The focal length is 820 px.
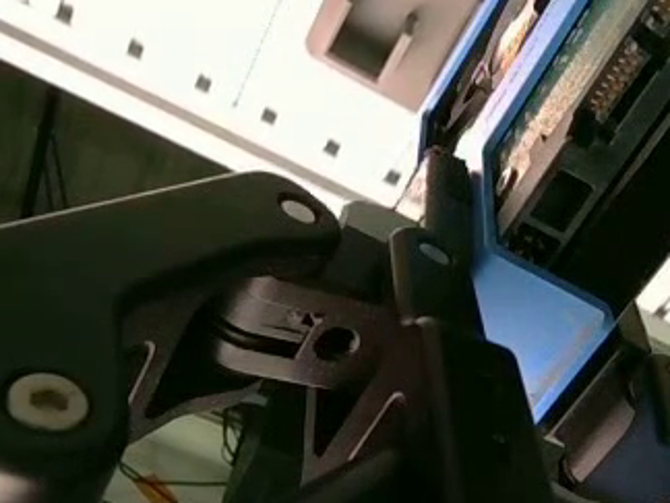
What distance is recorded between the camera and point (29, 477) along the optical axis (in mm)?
67

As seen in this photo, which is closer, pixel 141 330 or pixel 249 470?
pixel 141 330

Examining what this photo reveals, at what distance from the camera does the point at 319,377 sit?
11.0 cm

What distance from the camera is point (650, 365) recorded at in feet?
0.399

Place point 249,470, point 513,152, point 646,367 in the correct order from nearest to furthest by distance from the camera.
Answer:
point 646,367
point 513,152
point 249,470

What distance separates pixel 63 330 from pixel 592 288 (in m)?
0.085

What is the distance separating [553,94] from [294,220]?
0.189 ft

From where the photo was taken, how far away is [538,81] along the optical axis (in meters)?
0.151

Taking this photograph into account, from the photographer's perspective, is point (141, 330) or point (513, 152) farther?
point (513, 152)

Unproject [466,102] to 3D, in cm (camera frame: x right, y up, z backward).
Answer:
(3.3, 3.7, -20.6)

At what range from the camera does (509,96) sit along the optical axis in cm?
15.7

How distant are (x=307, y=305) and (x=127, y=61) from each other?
0.409 metres

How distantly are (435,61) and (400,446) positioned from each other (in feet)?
1.258

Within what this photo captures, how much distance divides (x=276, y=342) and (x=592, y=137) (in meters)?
0.058

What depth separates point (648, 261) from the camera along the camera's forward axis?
12.8cm

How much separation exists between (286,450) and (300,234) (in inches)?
44.38

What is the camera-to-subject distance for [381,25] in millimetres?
444

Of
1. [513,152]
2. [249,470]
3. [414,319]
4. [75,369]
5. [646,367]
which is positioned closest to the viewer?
[75,369]

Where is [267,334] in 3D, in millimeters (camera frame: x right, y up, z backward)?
(-8, -11, -108)

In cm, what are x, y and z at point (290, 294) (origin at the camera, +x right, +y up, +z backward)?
(-0.5, -0.6, -10.6)

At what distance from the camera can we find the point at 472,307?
110 mm

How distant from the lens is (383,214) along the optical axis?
0.128 meters

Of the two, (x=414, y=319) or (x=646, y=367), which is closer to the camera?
(x=414, y=319)
